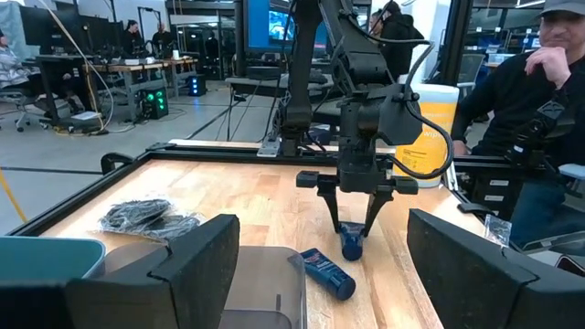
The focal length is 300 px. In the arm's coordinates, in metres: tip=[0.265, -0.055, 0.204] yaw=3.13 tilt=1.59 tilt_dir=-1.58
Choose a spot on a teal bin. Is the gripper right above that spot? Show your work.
Teal bin: at (37, 259)
Spot straight below the gripper: below the picture
Gap right in the picture ≈ -0.282 m
Gap up in the picture ≈ 0.167 m
Picture right, in the arm's axes = (cos(yaw), sin(yaw)) = (cos(3.13), sin(3.13)) = (-1.000, 0.012)
Picture up, in the arm's axes = (-sin(yaw), cos(yaw)) = (-0.012, -1.000)
Move = gap right * picture right + gap up * picture up = -0.282 * (-1.000, 0.012) + 0.167 * (-0.012, -1.000) = (0.280, -0.170) m
Goal = tip + move = (0.265, -0.055) + (0.280, -0.170) = (0.545, -0.225) m
Length of the move = sqrt(0.280^2 + (-0.170)^2) = 0.328 m
Lined up (within 0.02 m)? 0.328 >= 0.02, so no
